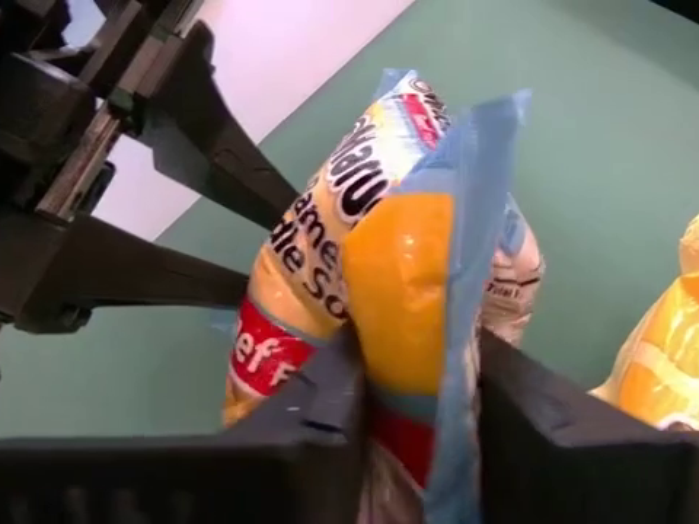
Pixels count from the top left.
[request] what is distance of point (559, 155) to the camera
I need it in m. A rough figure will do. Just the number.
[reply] 0.16
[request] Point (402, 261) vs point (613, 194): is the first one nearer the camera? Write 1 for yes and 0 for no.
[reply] 1
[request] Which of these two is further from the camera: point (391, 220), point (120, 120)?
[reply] point (120, 120)
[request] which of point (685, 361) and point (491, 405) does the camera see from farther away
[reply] point (685, 361)
